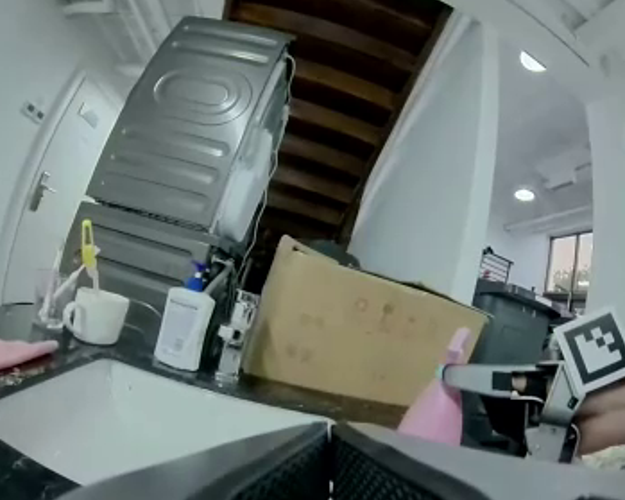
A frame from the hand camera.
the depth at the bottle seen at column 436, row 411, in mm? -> 251 millimetres
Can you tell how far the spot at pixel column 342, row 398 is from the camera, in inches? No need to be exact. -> 21 inches
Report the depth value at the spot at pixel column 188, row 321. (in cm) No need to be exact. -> 45 centimetres
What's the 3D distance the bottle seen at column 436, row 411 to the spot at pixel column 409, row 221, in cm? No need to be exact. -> 128 centimetres
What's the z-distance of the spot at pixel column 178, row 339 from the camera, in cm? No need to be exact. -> 45 centimetres
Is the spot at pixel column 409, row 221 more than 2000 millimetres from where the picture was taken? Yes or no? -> no
